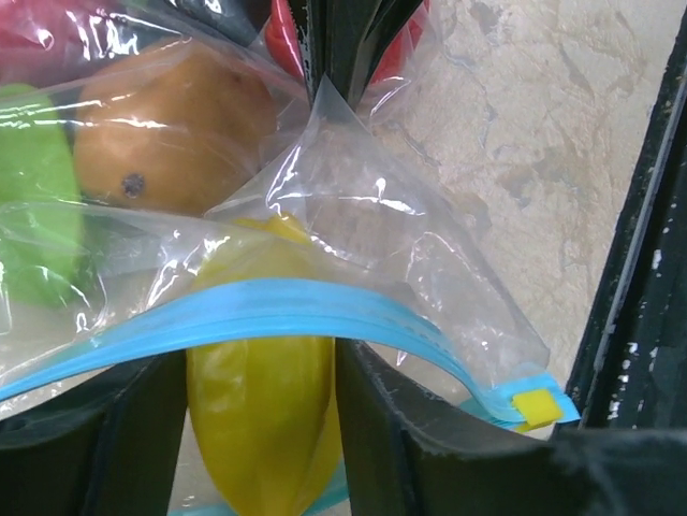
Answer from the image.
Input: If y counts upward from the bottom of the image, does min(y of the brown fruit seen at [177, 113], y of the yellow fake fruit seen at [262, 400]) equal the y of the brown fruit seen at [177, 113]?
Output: no
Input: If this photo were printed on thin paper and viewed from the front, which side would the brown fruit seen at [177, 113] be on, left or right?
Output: left
